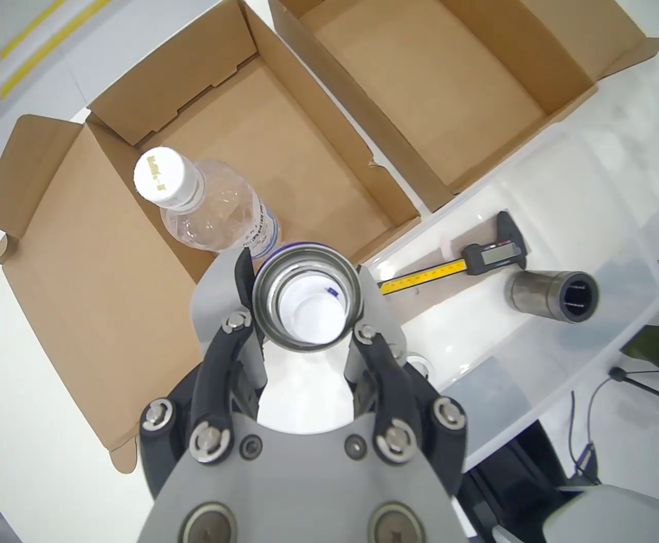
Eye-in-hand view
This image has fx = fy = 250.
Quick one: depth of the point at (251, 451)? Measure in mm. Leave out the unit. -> 60
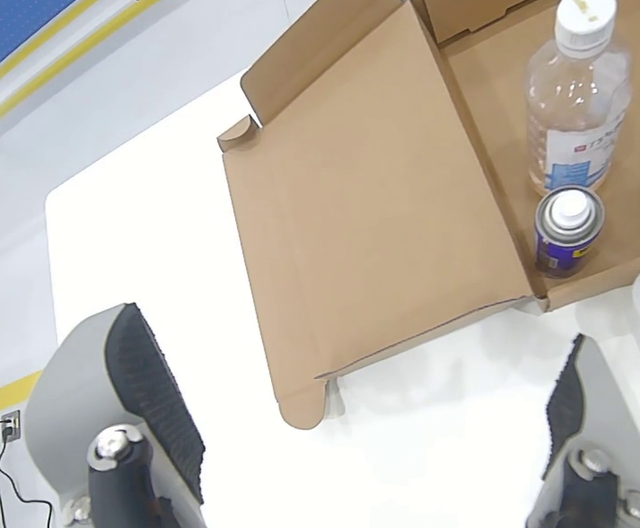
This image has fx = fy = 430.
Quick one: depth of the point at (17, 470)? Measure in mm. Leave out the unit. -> 1742
